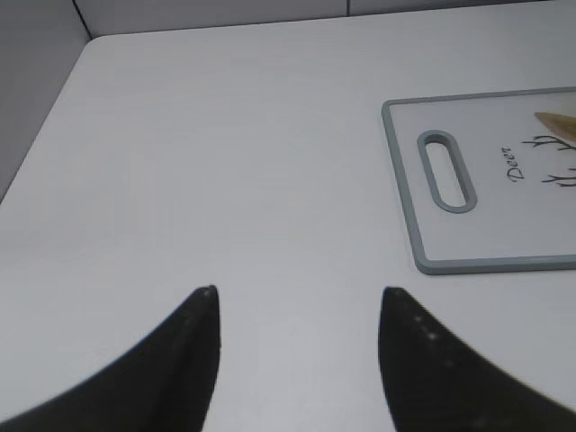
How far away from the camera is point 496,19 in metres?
0.61

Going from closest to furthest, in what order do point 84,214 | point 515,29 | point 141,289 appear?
point 141,289
point 84,214
point 515,29

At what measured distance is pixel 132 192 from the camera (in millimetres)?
466

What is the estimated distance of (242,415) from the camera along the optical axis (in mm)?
319

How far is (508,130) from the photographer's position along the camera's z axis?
18.46 inches

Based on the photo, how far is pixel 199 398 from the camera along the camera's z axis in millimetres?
100

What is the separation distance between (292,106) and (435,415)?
0.48m

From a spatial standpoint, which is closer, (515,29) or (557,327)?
(557,327)

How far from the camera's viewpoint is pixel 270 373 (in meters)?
0.34

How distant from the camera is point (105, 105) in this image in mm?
565

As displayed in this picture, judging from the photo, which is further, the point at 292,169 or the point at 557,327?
the point at 292,169

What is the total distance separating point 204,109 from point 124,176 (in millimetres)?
130

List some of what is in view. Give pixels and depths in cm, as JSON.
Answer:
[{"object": "bare white counter", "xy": [226, 162], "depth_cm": 48.2}, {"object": "grey-rimmed cutting board", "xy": [402, 193], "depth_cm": 42.8}]

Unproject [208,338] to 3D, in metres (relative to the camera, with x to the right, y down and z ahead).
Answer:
(-0.020, 0.033, 0.106)

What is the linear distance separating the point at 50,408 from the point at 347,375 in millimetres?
292

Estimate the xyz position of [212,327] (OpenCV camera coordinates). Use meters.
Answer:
(-0.019, 0.031, 0.110)

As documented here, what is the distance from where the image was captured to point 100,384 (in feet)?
0.24

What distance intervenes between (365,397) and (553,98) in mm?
390
